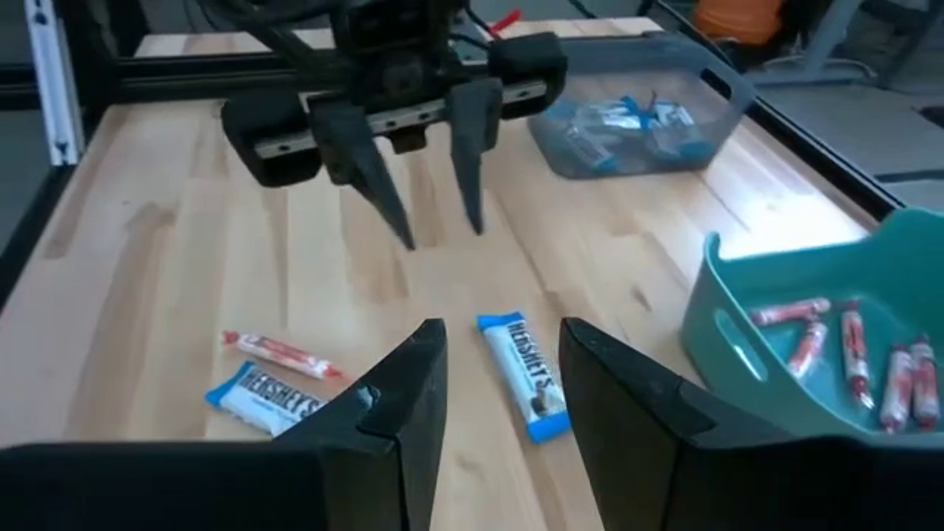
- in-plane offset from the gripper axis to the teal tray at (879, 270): right by 30 cm, then down by 8 cm
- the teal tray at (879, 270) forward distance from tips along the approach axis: 24 cm
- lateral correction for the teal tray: right by 30 cm
